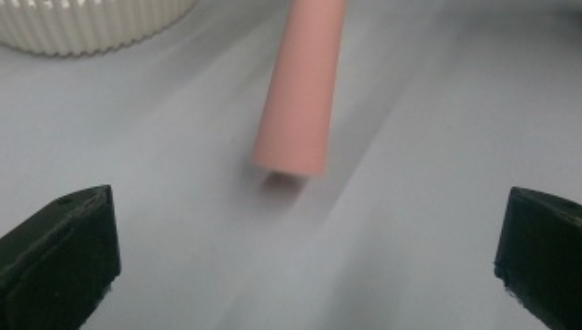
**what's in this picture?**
a pink, rod-like object over a pale surface, between two dark gripper fingers, with part of a cream ridged object at the top left.

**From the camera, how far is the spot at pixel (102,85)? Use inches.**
About 8.1 inches

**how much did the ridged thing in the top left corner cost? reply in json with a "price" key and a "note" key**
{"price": null, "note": "can't tell the price from a photo"}

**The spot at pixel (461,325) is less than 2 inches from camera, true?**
No

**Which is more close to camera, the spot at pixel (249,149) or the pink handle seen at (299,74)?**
The pink handle seen at (299,74)

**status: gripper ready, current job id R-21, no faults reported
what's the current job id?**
it's R-21

